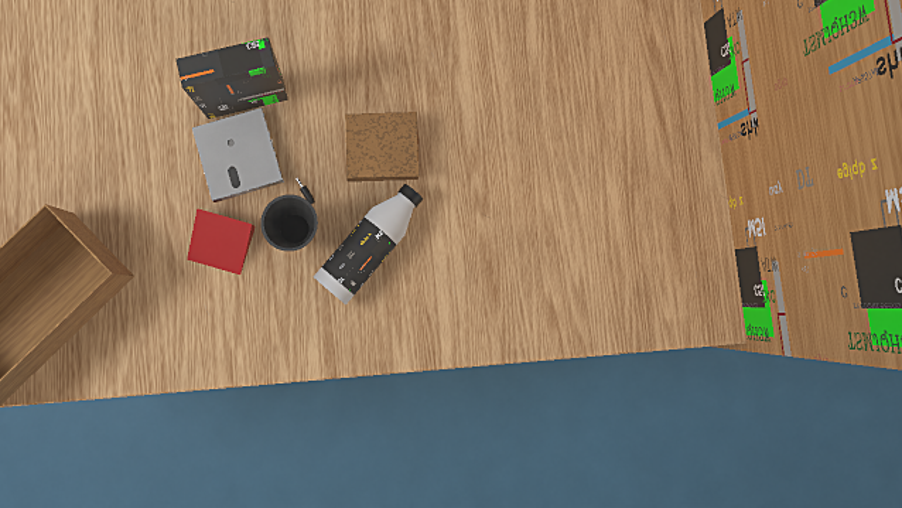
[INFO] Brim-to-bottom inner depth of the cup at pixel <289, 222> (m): 0.086 metres
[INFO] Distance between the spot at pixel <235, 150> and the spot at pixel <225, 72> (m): 0.160 metres
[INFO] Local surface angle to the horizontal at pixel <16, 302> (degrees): 0°
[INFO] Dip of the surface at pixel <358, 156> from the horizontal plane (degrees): 0°
